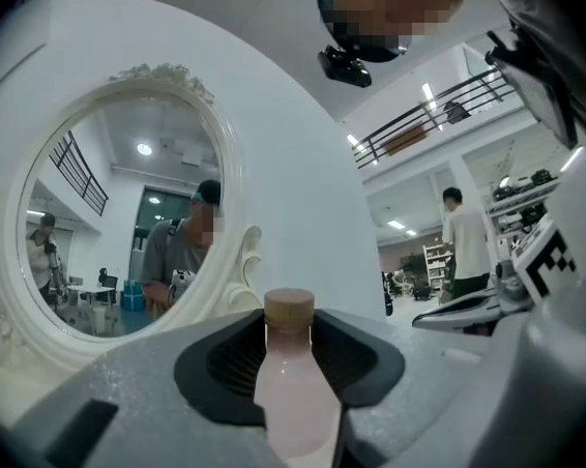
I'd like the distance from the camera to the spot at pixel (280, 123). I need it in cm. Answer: It's about 51.3 cm away.
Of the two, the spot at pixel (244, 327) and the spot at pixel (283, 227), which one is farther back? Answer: The spot at pixel (283, 227) is the more distant one.
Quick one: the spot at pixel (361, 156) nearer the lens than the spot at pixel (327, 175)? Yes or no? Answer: no
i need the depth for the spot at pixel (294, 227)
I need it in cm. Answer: 44.6 cm or so.
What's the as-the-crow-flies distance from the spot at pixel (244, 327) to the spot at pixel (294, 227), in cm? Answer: 37.5 cm or so.
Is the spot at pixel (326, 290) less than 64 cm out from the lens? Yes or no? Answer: yes
